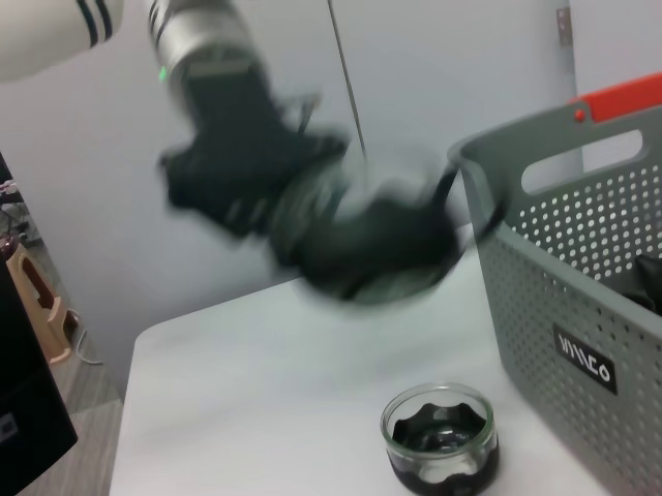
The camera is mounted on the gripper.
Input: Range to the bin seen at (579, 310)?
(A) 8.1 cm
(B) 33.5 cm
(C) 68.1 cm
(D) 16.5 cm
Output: B
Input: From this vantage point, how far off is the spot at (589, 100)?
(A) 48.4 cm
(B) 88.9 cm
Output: A
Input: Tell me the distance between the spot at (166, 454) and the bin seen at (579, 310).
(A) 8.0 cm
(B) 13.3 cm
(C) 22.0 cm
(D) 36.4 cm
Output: D
